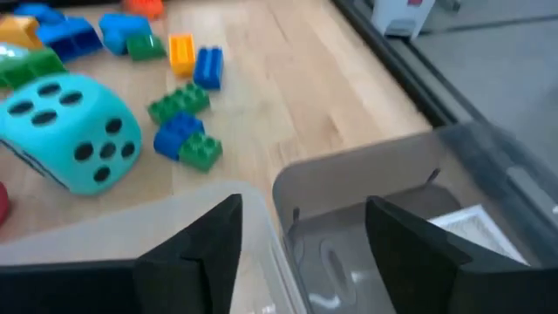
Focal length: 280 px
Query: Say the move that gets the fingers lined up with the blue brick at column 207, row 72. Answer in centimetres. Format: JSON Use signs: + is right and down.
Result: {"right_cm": -10.2, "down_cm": -3.3}
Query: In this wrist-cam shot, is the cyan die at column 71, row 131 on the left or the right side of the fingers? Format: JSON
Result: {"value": "left"}
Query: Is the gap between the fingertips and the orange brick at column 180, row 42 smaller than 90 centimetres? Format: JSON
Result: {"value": true}
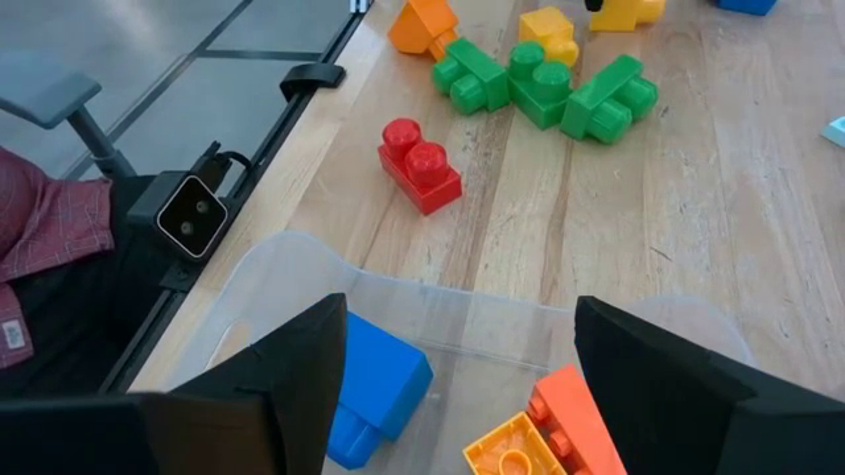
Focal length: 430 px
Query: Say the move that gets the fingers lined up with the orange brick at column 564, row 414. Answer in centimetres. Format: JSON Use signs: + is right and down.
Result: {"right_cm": 4.6, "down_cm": 7.1}
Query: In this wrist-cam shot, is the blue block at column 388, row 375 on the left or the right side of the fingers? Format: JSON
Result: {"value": "left"}
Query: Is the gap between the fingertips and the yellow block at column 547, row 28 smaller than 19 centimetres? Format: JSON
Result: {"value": false}
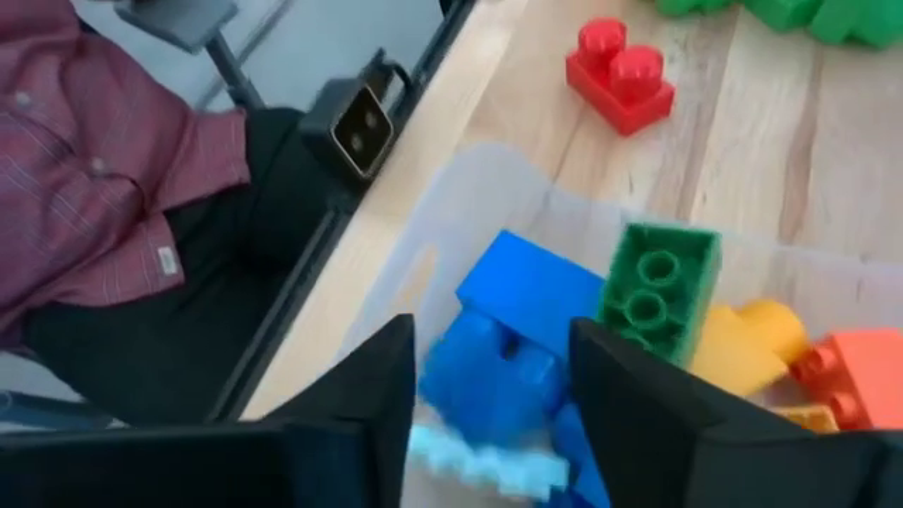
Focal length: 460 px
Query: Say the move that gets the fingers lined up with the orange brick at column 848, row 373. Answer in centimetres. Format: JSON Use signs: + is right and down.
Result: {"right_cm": 11.8, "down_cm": 3.1}
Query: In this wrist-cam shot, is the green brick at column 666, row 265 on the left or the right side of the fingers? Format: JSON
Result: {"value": "right"}
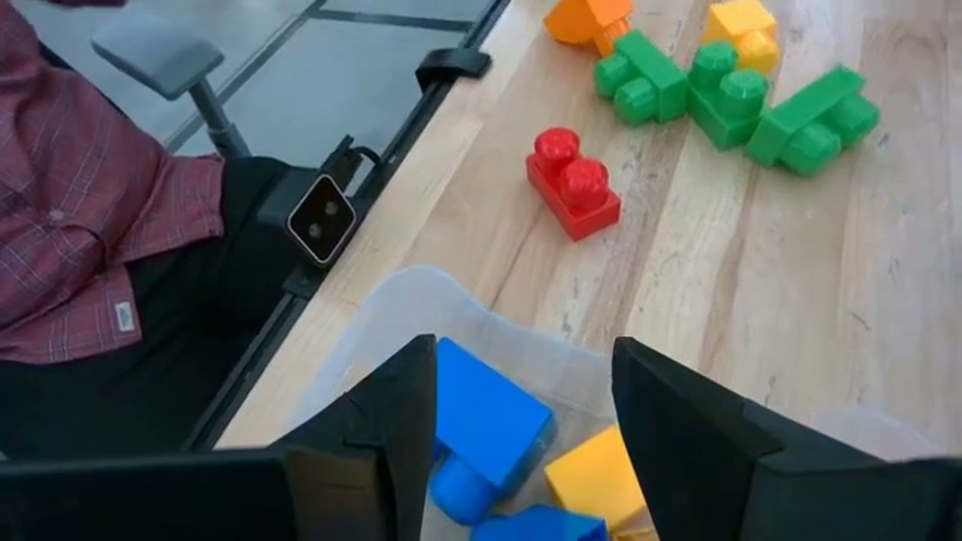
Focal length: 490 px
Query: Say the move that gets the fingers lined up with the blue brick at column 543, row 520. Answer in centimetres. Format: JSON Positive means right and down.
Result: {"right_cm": 1.1, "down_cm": 9.0}
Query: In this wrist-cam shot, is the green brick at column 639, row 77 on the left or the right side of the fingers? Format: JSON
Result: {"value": "right"}
